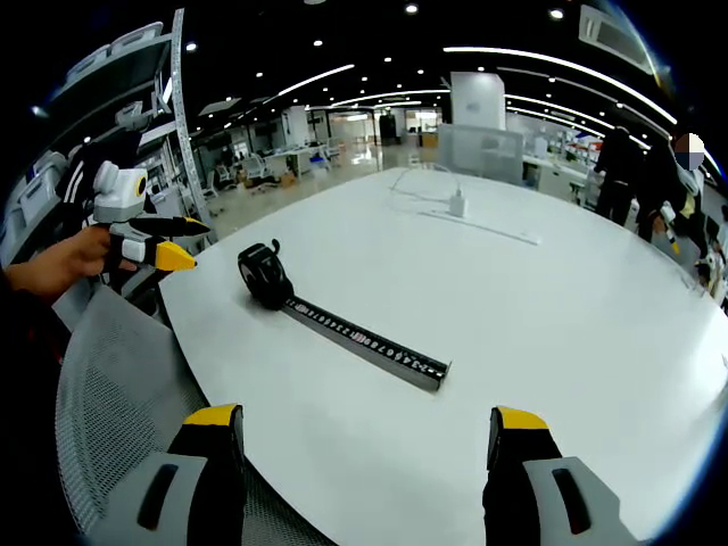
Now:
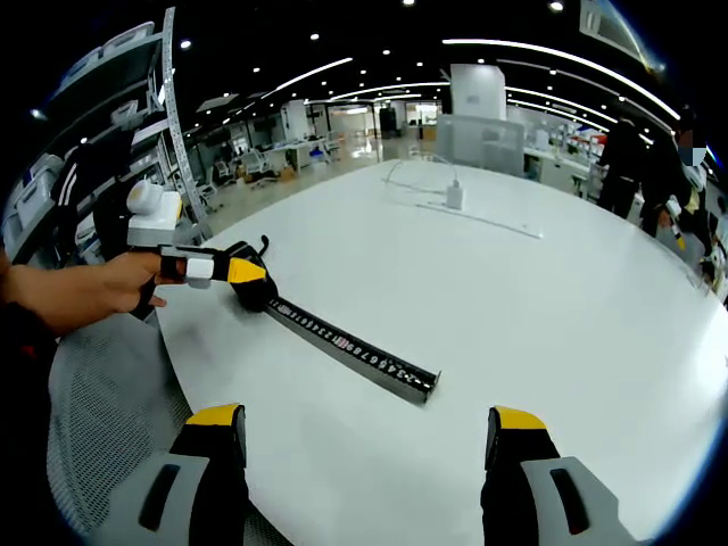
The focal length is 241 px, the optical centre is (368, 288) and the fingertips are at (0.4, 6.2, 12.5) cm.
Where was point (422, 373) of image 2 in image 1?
[435, 363]
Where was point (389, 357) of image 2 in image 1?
[404, 350]
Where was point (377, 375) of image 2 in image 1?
[392, 366]
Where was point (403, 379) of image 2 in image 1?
[417, 369]
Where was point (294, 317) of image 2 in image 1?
[311, 315]
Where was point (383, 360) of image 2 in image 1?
[399, 352]
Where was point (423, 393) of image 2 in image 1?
[436, 380]
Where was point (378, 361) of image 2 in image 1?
[394, 353]
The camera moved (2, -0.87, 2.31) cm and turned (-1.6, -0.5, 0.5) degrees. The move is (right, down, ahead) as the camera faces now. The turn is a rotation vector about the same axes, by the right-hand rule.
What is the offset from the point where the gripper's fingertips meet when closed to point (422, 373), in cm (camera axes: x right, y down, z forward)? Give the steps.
Match in image 1: (435, 363)
Lens distortion: small
With the camera's turn undone = (435, 363) rotated by (1.6, 0.5, -0.5) degrees = (437, 355)
Shift in y = 355 - 373 = -18 px
Pixels from centre = 355 - 288 = 67 px
Depth = (focal length * move down - pixels from centre * move ahead) / shift = (241 * (-0.87) - 67 * 2.31) / (-18) = (-209.67 - 154.77) / (-18) = -364.44 / (-18) = 20.2 cm
Right of the camera ≈ 4.9 cm
Down from the camera ≈ 7.6 cm
From the fingertips = (right, down, depth) - fingertips = (4.9, 7.6, 20.2) - (0.4, 6.2, 12.5) = (4.5, 1.4, 7.7) cm
Between the fingers? no
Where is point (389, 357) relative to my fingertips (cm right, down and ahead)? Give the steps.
Match in image 1: (404, 350)
Lens distortion: small
With the camera's turn undone = (404, 350) rotated by (1.6, 0.5, -0.5) degrees = (406, 343)
Shift in x = 406 - 389 = 17 px
Pixels from centre = 406 - 368 = 38 px
Depth = (focal length * move right - pixels from centre * move ahead) / shift = (241 * 2 - 38 * 2.31) / 17 = (482 - 87.78) / 17 = 394.22 / 17 = 23.2 cm
Right of the camera ≈ 2.1 cm
Down from the camera ≈ 6.8 cm
From the fingertips = (right, down, depth) - fingertips = (2.1, 6.8, 23.2) - (0.4, 6.2, 12.5) = (1.7, 0.6, 10.7) cm
Between the fingers? no
